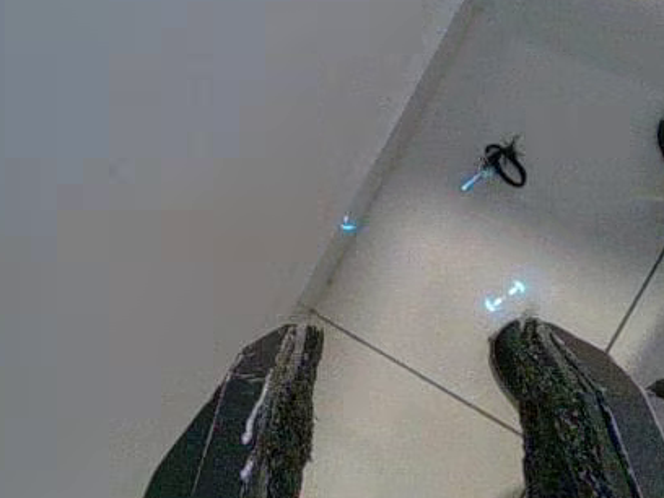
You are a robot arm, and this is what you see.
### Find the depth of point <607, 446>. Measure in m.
The camera is 0.077 meters from point <607, 446>.

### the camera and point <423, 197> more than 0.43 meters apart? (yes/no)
yes

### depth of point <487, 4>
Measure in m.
About 0.677 meters.

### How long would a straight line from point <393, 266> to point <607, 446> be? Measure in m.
Looks like 0.614 meters.

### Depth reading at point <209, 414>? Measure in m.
Roughly 0.085 meters.

